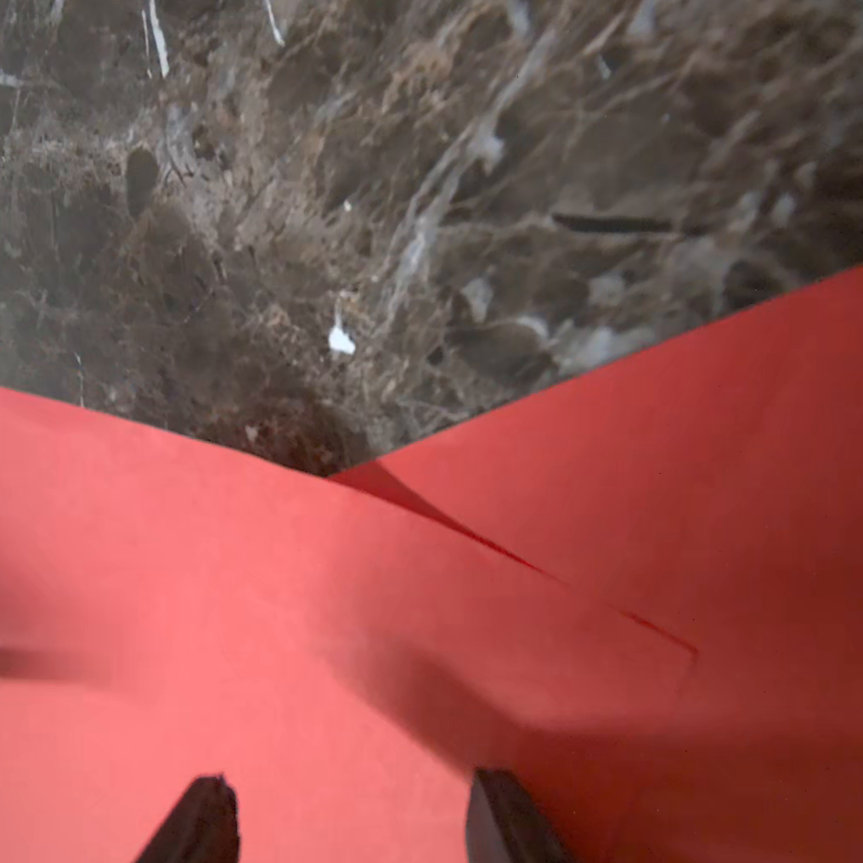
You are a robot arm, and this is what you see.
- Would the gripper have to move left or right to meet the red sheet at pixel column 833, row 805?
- Right, judging by the image.
